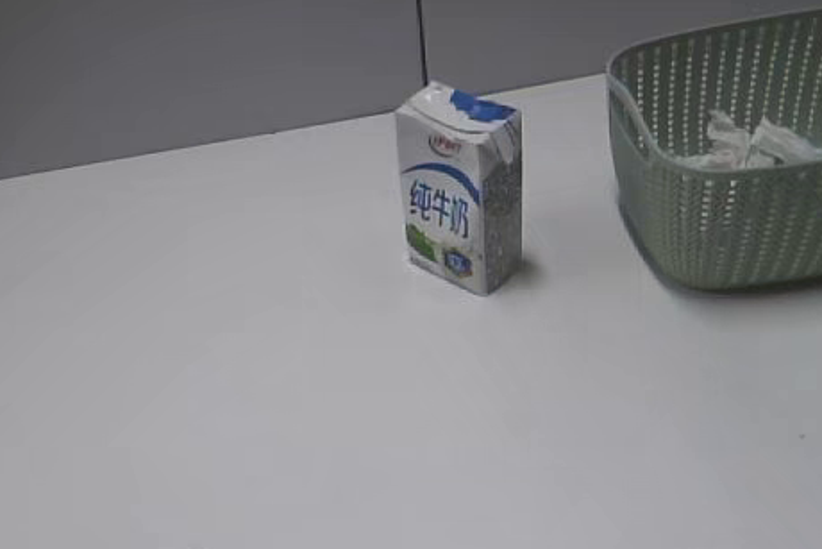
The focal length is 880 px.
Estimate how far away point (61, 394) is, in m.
0.501
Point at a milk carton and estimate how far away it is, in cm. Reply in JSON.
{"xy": [458, 140], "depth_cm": 45.7}
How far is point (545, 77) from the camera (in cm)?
70.8
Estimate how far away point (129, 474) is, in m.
0.454
